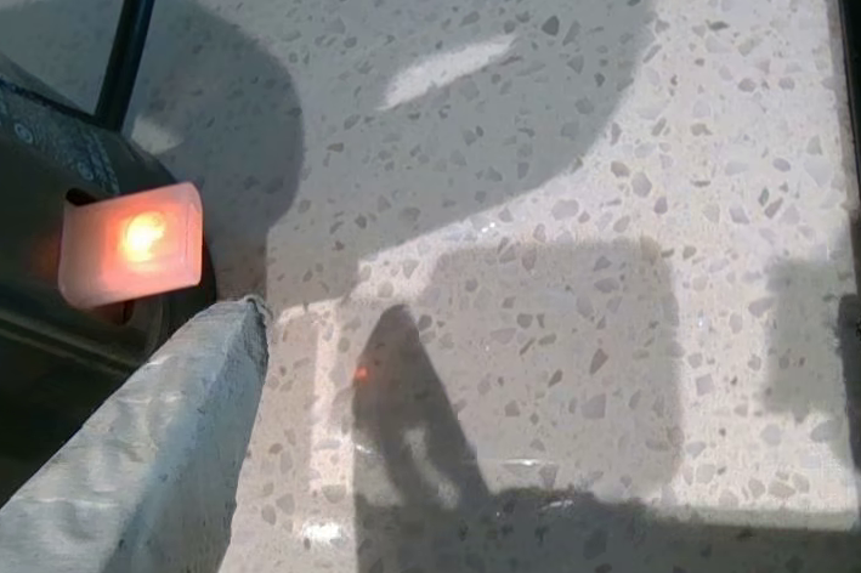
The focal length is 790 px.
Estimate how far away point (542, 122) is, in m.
0.16
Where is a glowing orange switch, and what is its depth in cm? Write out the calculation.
Pixel: (132, 234)
Endpoints: (60, 259), (202, 233)
Apparent size = √((202 - 60)² + (259 - 233)²) = 144 px
True size ≈ 2.4 cm
Distance = focal length · true size / apparent size = 790 · 2.4 / 144 = 13.2 cm
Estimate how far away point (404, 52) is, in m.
0.18
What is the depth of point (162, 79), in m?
0.20
